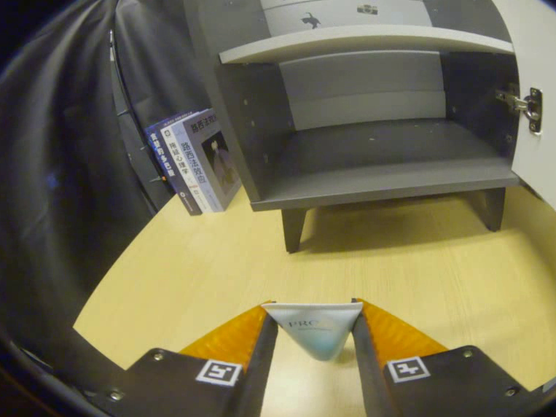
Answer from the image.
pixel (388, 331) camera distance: 9 cm.
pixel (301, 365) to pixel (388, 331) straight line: 19 cm.
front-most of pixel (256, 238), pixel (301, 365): Pixel (301, 365).
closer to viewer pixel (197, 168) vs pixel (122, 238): Pixel (197, 168).
